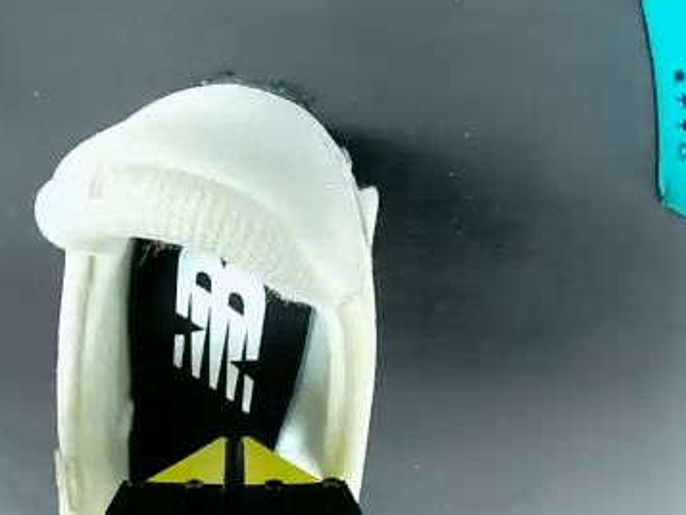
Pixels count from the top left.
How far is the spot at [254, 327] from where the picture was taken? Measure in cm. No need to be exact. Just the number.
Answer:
13
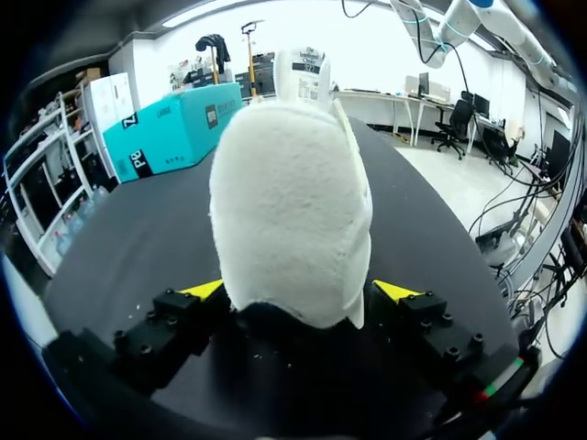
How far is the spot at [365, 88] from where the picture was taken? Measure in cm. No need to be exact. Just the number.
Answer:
250
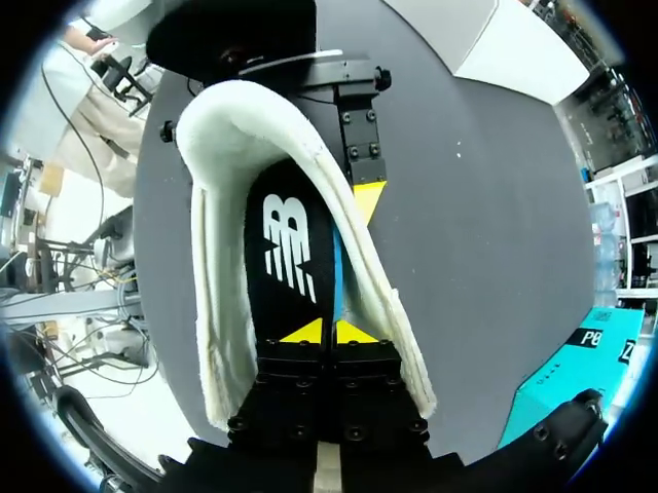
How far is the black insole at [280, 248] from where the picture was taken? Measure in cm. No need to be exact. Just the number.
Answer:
11
